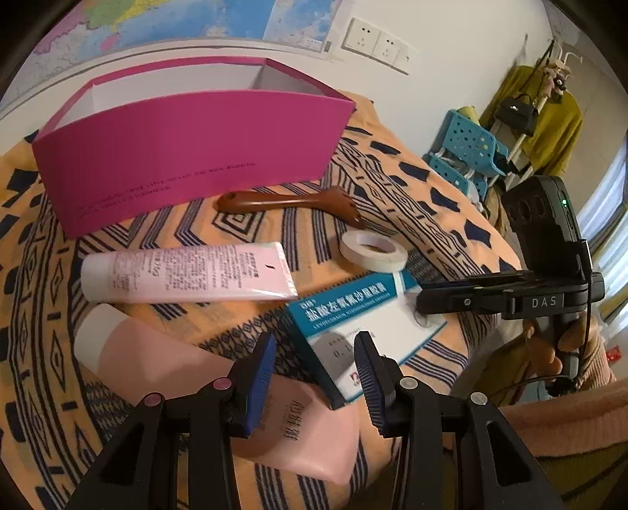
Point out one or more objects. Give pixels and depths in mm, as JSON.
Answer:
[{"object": "magenta box", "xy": [188, 149], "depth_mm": 153}, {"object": "pink bottle", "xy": [176, 361], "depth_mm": 102}]

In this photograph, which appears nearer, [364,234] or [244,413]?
[244,413]

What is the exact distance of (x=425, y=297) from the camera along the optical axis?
165 millimetres

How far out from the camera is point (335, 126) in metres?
0.21

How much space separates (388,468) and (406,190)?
1.123 feet

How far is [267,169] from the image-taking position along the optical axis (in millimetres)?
220

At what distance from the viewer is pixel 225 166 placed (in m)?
0.19

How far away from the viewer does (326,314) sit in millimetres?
142

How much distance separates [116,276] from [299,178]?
21.0cm

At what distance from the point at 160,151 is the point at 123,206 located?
60 mm

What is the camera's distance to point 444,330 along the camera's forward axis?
0.19 meters

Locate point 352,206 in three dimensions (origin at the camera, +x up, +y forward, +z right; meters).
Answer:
(0.072, 0.240, 0.039)

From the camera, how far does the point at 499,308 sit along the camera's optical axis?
0.404ft

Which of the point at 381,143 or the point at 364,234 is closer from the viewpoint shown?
the point at 364,234

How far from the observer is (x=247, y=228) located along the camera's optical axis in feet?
0.65

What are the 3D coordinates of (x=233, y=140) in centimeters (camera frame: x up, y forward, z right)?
(11.3, 17.0, -6.8)

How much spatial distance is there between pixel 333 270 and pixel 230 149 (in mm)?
137

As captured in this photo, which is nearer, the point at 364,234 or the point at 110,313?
the point at 110,313
